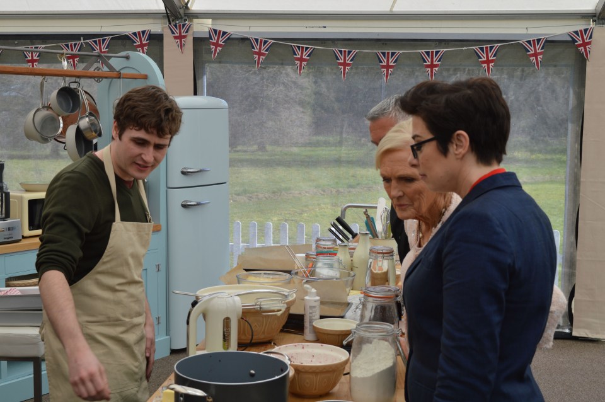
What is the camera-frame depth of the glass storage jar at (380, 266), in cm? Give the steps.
Edges: (380, 245), (380, 285)
Real size across the line of sight ≈ 14.8 cm
Apparent size = 285 - 245 = 40 px
Focal length ≈ 650 px
Distance = focal length · real size / apparent size = 650 · 14.8 / 40 = 240.5 cm
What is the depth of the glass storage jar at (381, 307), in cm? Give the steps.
Edges: (395, 287), (395, 329)
Real size across the line of sight ≈ 11.1 cm
Apparent size = 329 - 287 = 42 px
Distance = focal length · real size / apparent size = 650 · 11.1 / 42 = 171.8 cm
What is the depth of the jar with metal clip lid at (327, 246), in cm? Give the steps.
Edges: (314, 246), (338, 246)
Real size across the line of sight ≈ 9.8 cm
Apparent size = 338 - 314 = 24 px
Distance = focal length · real size / apparent size = 650 · 9.8 / 24 = 265.4 cm
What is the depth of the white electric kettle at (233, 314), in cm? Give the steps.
Edges: (187, 322), (289, 310)
Real size across the line of sight ≈ 25.7 cm
Apparent size = √((289 - 187)² + (322 - 310)²) = 103 px
Distance = focal length · real size / apparent size = 650 · 25.7 / 103 = 162.2 cm
